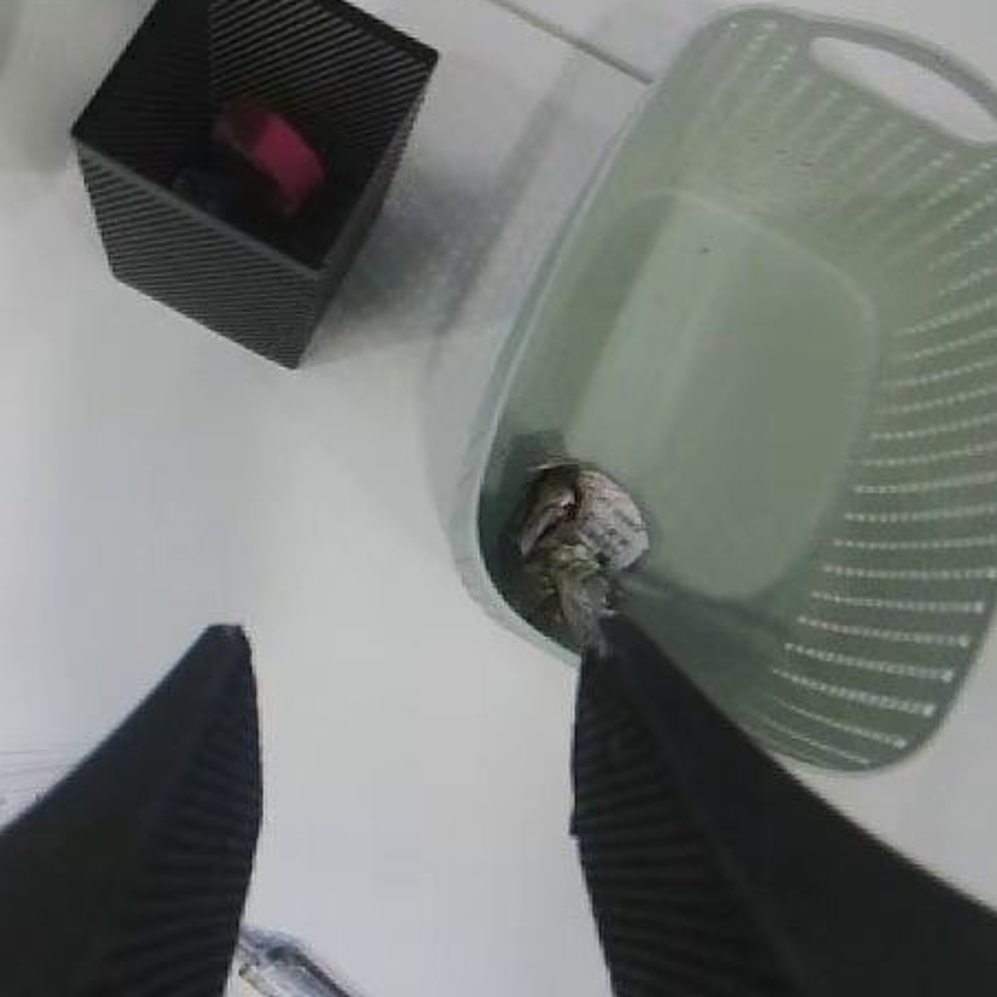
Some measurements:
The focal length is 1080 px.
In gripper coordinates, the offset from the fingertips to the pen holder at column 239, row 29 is 4.6 centimeters left, 4.6 centimeters up and 23.9 centimeters forward.
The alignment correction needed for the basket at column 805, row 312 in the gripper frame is 15.4 centimeters right and 5.9 centimeters down.
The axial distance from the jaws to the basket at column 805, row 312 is 28.9 centimeters.
